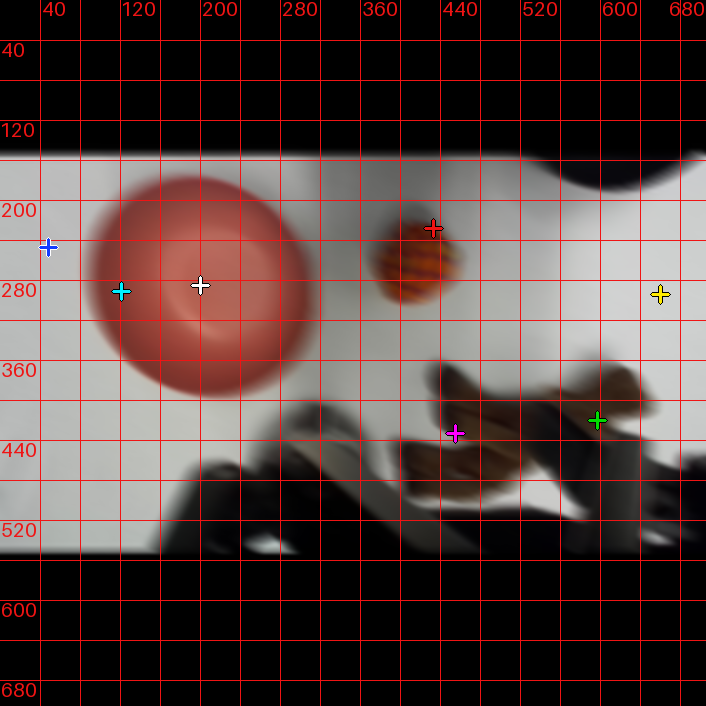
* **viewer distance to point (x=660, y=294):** 377 millimetres
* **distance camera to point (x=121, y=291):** 315 millimetres
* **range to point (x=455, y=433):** 386 millimetres
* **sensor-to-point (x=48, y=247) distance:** 338 millimetres
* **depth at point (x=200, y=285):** 353 millimetres
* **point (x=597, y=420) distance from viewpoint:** 370 millimetres
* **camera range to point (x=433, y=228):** 313 millimetres
